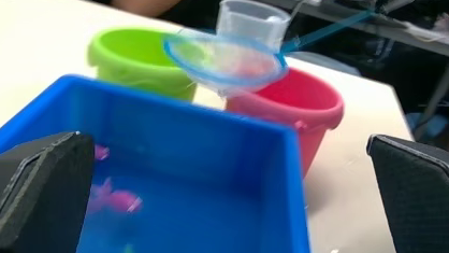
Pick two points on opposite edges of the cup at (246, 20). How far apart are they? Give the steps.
Actual size ≈ 9.0 cm
Edge pixels: (219, 12), (285, 32)
Apparent size = sqrt((285 - 219)^2 + (32 - 12)^2) = 69 px
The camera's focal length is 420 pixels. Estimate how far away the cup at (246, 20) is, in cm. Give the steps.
Distance = focal length * actual size / apparent size = 420 * 9.0 / 69 = 54.8 cm
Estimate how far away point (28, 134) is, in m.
0.28
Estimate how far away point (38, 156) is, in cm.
7.3
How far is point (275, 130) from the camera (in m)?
0.34
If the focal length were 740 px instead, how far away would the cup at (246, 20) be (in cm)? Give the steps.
Distance = focal length * actual size / apparent size = 740 * 9.0 / 69 = 96.5 cm
